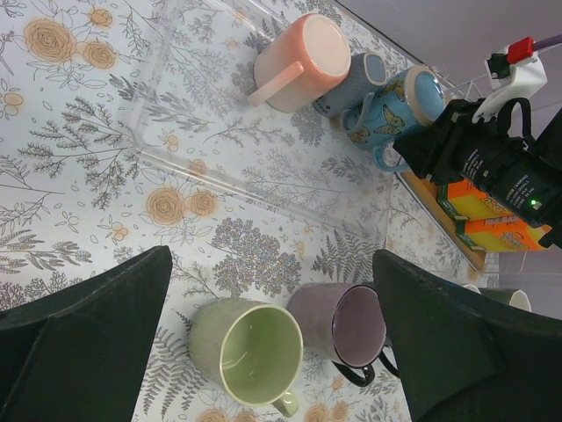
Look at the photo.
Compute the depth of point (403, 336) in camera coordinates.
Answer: Roughly 11.4 centimetres.
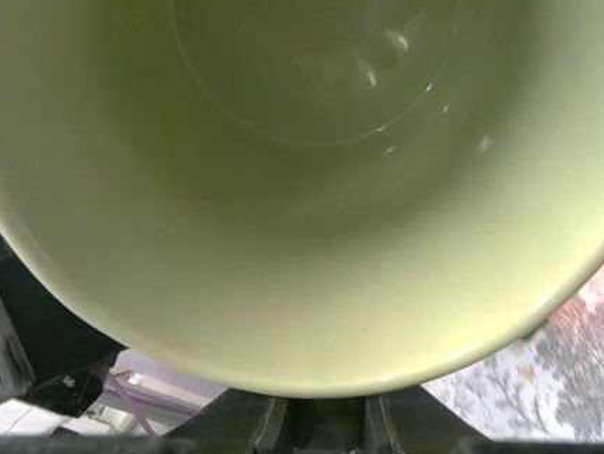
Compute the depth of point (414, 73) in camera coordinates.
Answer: Roughly 14.4 centimetres.
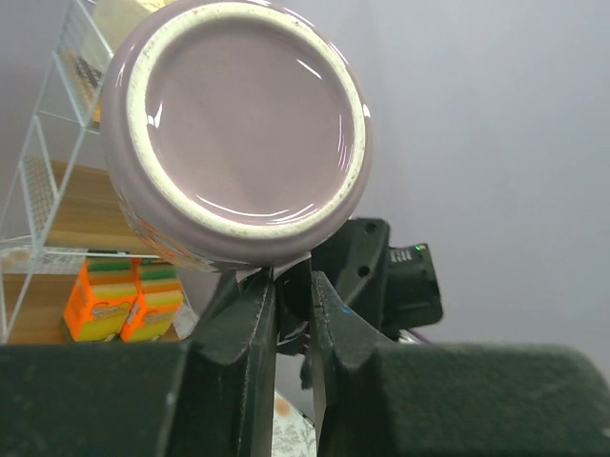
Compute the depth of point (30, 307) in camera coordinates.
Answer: Roughly 61.4 centimetres.
